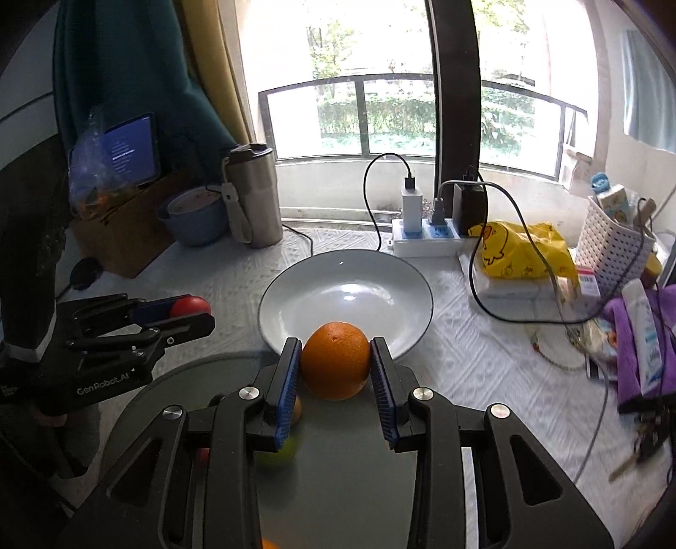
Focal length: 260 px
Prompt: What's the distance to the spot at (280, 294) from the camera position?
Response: Roughly 0.292 metres

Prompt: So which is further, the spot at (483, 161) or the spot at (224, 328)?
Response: The spot at (483, 161)

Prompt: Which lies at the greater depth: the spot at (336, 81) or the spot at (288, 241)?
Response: The spot at (336, 81)

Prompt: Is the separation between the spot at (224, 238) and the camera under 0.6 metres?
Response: Yes

